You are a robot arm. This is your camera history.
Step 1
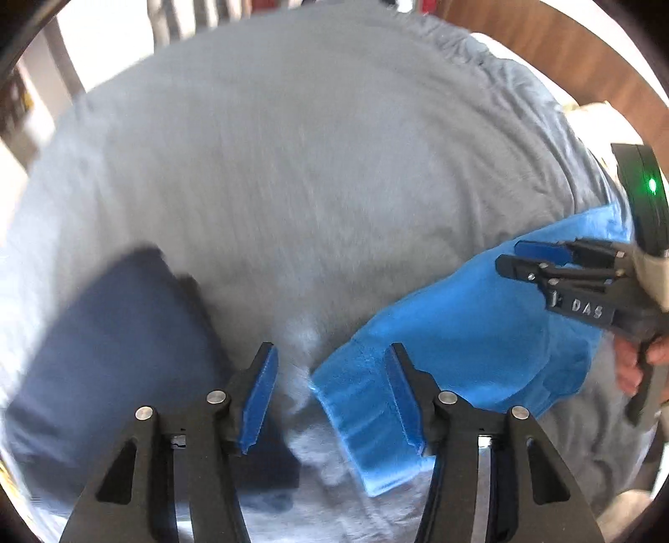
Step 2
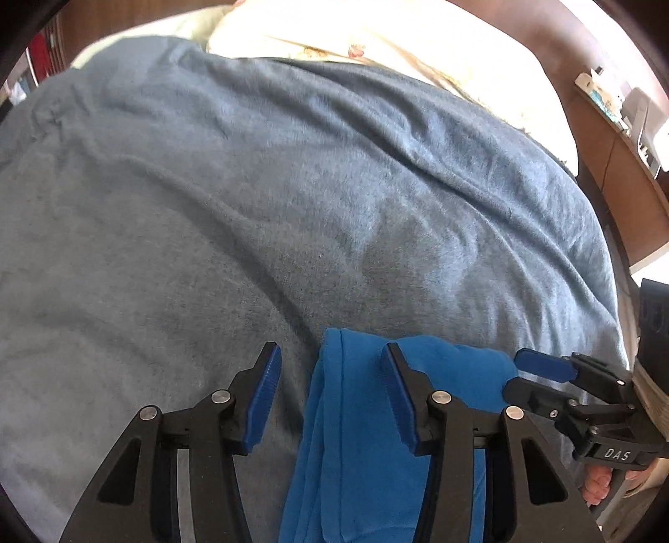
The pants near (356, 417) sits 4 inches from the camera.
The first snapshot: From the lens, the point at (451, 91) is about 14 inches away.
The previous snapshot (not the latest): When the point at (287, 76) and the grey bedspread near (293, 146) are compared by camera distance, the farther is the point at (287, 76).
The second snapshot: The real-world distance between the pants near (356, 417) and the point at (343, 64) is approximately 12 inches.
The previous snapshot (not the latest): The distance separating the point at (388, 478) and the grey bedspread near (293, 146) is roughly 13 inches.
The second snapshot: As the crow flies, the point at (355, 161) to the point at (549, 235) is 9 inches.
